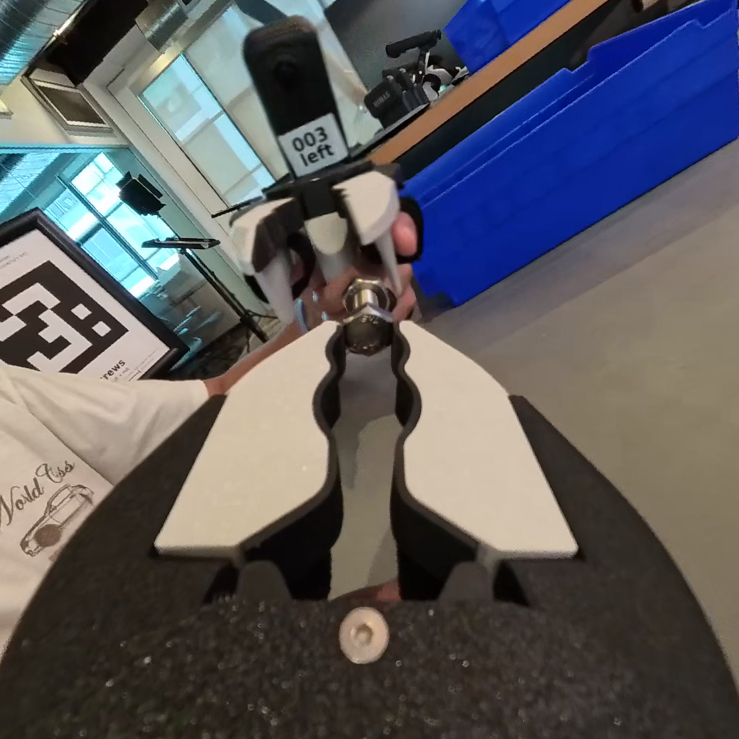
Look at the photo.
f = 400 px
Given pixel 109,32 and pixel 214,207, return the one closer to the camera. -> pixel 109,32
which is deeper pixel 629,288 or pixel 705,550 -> pixel 629,288
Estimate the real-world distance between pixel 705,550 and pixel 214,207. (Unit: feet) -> 18.0 feet
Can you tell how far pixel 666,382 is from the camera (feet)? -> 0.7 feet
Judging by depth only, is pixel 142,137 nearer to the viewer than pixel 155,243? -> nope
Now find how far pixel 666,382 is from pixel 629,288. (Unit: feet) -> 0.3 feet
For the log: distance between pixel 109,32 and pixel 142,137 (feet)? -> 3.1 feet
